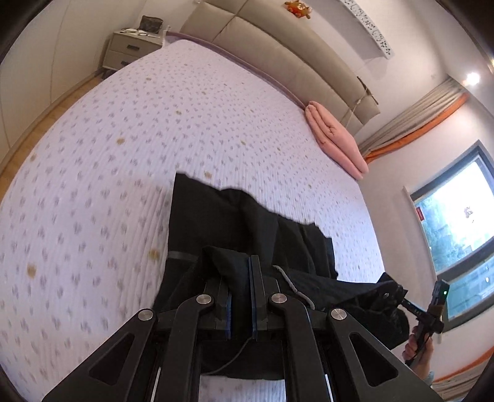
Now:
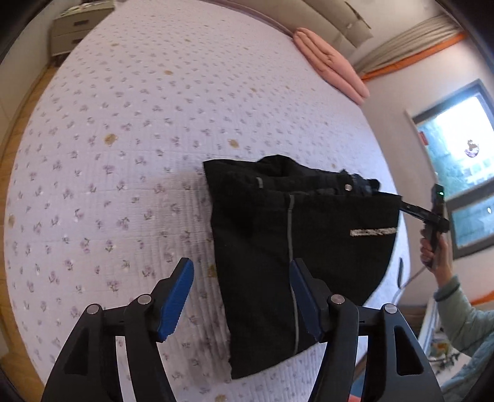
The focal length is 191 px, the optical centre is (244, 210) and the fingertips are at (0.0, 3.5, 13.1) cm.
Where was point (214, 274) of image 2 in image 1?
[152, 256]
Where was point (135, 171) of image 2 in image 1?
[127, 166]
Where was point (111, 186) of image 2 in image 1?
[108, 168]
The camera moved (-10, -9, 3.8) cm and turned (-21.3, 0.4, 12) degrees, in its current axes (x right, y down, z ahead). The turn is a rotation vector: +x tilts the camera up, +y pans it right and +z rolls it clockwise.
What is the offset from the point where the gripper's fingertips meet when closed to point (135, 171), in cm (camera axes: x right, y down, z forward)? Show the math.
Match in image 1: (127, 166)
Lens distortion: noticeable, but triangulation still works here
Corrected for the turn = (127, 166) rotated by (21.3, -0.4, -12) degrees = (92, 112)
Shift in y = 112 - 171 = -59 px
Pixels from centre = 112 - 210 = -98 px
Depth = (focal length * move down - pixels from centre * move ahead) / shift = (191 * (-9) - (-98) * 3.8) / (-59) = (-1719 - (-372.4)) / (-59) = -1346.6 / (-59) = 22.8 cm
Right of the camera ~ -14.9 cm
Down from the camera ~ -5.3 cm
From the fingertips = (right, down, depth) - fingertips = (-14.9, -5.3, 22.8) - (0.0, 3.5, 13.1) = (-14.9, -8.8, 9.7) cm
Between the fingers? no
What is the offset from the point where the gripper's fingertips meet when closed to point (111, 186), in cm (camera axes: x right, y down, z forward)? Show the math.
Match in image 1: (108, 168)
Lens distortion: noticeable, but triangulation still works here
Corrected for the turn = (108, 168) rotated by (21.3, -0.4, -12) degrees = (72, 120)
Shift in y = 120 - 186 = -66 px
Pixels from centre = 120 - 210 = -90 px
Depth = (focal length * move down - pixels from centre * move ahead) / shift = (191 * (-9) - (-90) * 3.8) / (-66) = (-1719 - (-342)) / (-66) = -1377 / (-66) = 20.9 cm
Right of the camera ~ -17.8 cm
Down from the camera ~ -3.2 cm
From the fingertips = (right, down, depth) - fingertips = (-17.8, -3.2, 20.9) - (0.0, 3.5, 13.1) = (-17.8, -6.7, 7.8) cm
Between the fingers? no
